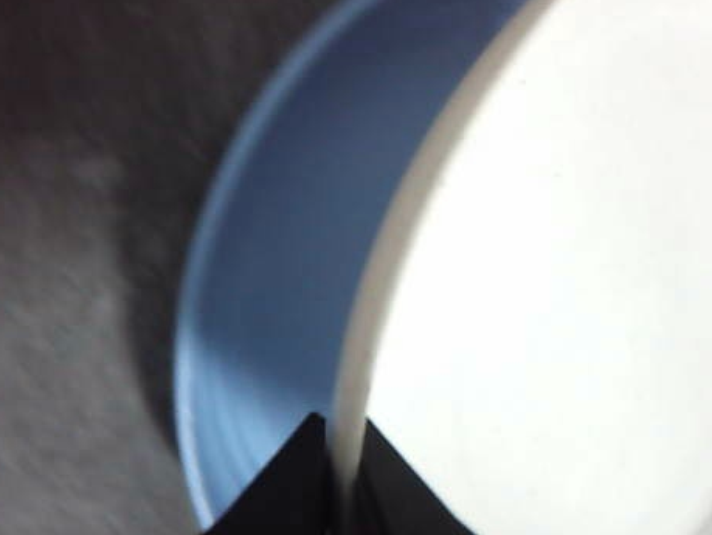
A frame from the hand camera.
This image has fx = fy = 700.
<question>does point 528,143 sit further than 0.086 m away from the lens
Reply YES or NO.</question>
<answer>YES</answer>
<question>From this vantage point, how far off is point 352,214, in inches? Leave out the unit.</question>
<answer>8</answer>
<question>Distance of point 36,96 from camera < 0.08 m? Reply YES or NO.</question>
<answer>NO</answer>
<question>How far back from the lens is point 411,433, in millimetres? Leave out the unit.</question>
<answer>134</answer>
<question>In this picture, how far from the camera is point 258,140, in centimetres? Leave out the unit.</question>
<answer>17</answer>
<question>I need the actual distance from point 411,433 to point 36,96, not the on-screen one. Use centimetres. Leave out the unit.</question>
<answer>11</answer>
